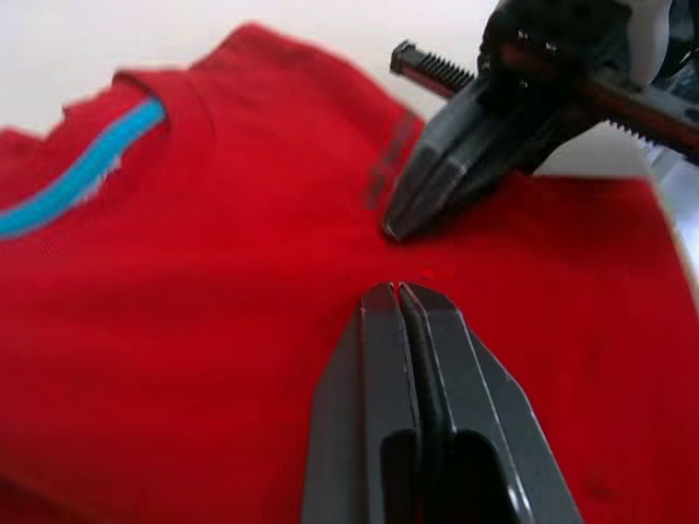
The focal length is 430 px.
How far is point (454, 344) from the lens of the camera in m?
0.068

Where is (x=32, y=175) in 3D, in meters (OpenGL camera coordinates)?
(-0.110, 0.029, -0.146)

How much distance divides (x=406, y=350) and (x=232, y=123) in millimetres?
133

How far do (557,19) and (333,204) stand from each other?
0.281 ft

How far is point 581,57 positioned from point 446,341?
0.102 meters

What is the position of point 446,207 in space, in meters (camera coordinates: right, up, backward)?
(0.028, 0.015, -0.126)

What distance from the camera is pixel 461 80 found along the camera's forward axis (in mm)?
174

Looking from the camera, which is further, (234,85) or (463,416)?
(234,85)

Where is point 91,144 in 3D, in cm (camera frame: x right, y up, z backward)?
(-9.2, 4.1, -15.2)

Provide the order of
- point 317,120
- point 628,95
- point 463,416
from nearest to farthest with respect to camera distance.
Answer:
1. point 463,416
2. point 628,95
3. point 317,120

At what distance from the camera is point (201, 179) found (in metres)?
0.149

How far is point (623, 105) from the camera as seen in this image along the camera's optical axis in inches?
4.81

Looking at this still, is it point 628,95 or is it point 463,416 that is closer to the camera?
point 463,416

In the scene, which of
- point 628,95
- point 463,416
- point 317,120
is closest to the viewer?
point 463,416

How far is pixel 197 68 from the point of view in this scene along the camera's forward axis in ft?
0.657

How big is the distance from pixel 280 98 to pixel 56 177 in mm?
90

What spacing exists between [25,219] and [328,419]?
0.439 feet

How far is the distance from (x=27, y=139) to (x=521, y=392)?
0.187 metres

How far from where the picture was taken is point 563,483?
5.3cm

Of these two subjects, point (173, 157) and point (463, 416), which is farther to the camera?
point (173, 157)

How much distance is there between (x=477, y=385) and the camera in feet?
0.204

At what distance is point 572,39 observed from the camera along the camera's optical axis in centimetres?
12.2

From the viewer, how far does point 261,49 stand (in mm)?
203
